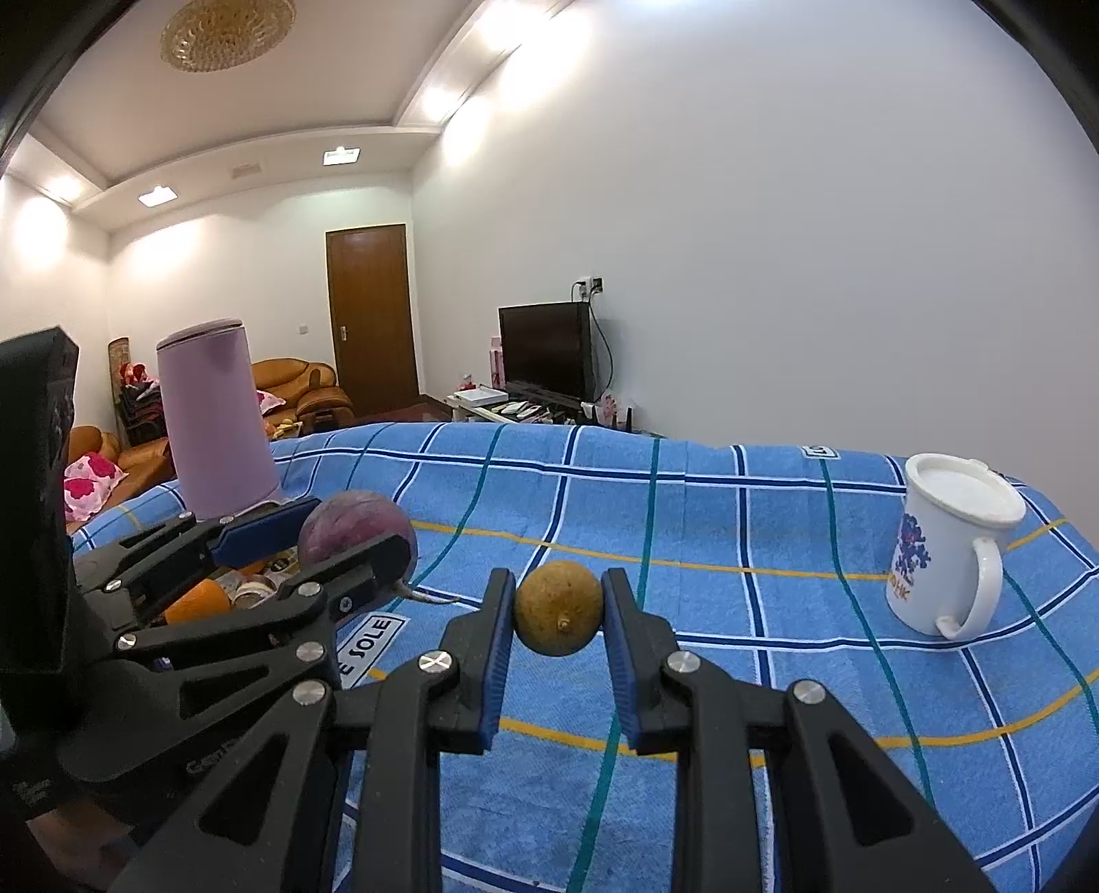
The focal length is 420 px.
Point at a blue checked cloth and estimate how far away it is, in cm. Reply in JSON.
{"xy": [764, 550], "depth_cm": 29.4}
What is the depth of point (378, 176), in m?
3.48
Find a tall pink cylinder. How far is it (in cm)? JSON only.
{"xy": [223, 460], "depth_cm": 36.4}
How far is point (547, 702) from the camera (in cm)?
19.0
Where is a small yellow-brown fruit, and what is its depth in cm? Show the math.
Position in the image: (558, 602)
Edge pixels: (558, 560), (558, 656)
Span in pixels = 656 - 560 = 96 px
True span: about 2.6 cm
Depth = focal length * true span / span in pixels = 420 * 2.6 / 96 = 11.4 cm
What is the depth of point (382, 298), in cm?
397.4
